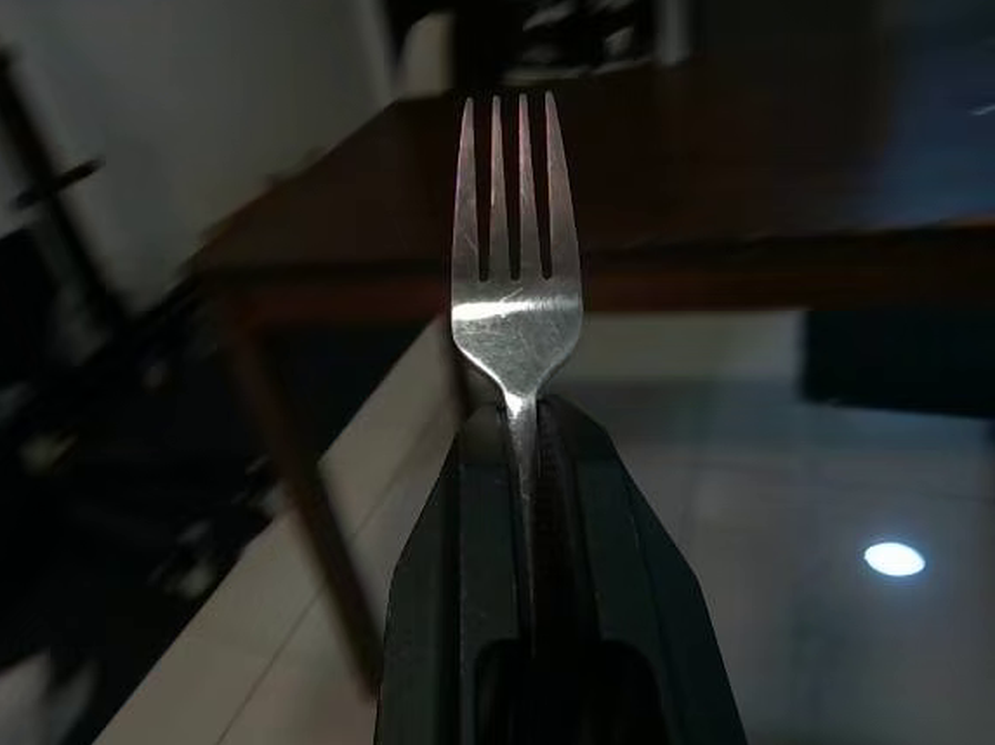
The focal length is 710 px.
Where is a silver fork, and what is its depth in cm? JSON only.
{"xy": [514, 325], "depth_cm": 11.5}
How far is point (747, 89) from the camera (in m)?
0.879
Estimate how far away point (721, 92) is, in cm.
87.9
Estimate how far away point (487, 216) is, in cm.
12.8
